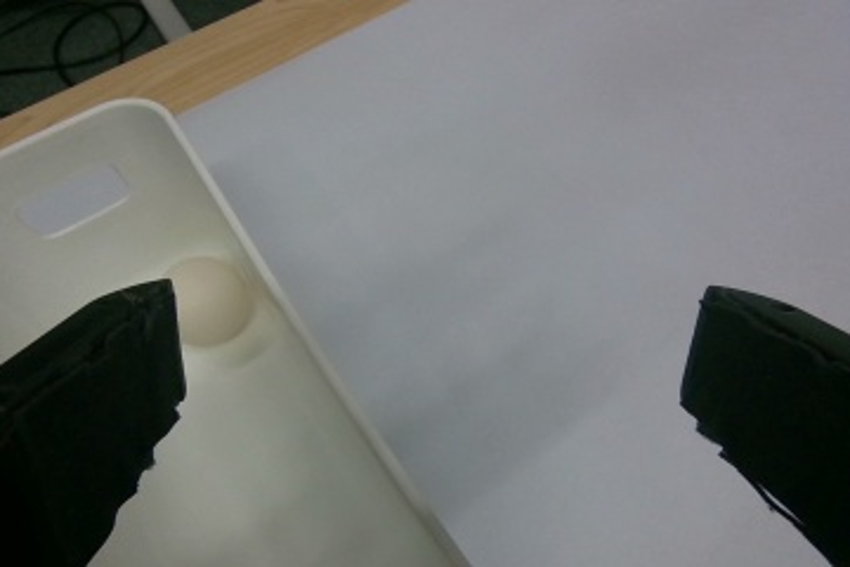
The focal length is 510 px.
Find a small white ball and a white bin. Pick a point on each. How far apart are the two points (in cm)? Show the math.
Small white ball: at (223, 315), depth ≈ 23.2 cm
White bin: at (95, 235), depth ≈ 22.0 cm
Difference in the image plane ≈ 6.3 cm
Depth difference = 23.2 − 22.0 = 1.2 cm
Straight-line distance = √(difference in the image plane² + depth difference²) = √(6.3² + 1.2²) = 6.4 cm
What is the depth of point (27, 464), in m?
0.055
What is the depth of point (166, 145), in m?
0.199
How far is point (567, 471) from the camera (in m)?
0.208
